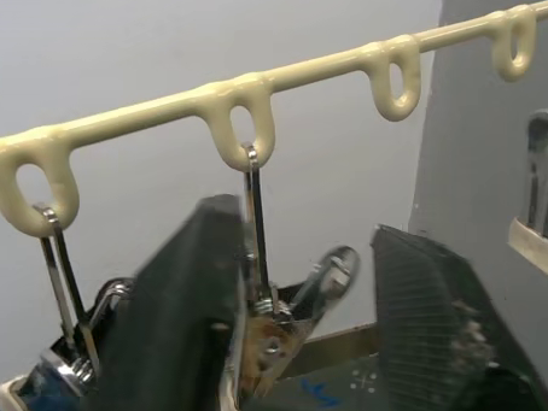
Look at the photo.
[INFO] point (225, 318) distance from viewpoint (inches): 2.7
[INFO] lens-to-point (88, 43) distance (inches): 27.3
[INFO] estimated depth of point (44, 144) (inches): 4.5
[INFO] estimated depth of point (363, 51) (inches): 6.2
